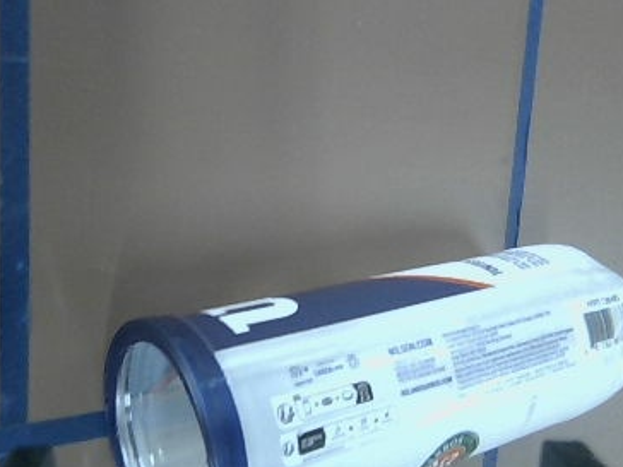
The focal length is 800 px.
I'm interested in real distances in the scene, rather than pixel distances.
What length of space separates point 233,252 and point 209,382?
3.30 inches

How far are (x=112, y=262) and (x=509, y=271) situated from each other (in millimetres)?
152

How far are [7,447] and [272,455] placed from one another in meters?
0.09

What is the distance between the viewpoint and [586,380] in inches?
12.36

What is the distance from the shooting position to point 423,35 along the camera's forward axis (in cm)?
34.1

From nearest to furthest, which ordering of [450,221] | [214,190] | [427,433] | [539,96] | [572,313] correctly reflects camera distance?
[427,433] < [214,190] < [572,313] < [450,221] < [539,96]

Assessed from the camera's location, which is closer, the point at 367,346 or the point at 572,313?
the point at 367,346

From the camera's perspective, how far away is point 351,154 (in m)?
0.33

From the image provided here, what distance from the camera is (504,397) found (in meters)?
0.28

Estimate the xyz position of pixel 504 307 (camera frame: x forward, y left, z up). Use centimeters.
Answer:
(29.7, -6.9, -2.7)

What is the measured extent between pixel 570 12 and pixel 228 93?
19.5cm

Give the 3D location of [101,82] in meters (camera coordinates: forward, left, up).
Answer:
(0.258, 0.068, 0.049)

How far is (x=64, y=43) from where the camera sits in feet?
0.81

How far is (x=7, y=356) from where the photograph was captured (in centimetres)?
24.9

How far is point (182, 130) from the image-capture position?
0.28 meters

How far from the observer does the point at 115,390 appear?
0.26m

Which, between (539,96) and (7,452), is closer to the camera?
(7,452)

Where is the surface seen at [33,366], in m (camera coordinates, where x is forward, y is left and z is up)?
(0.255, 0.091, -0.044)

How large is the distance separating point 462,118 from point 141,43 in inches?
6.18

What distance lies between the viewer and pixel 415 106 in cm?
34.4

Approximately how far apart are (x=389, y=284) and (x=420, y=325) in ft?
0.08

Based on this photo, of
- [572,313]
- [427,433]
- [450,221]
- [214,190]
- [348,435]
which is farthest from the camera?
[450,221]
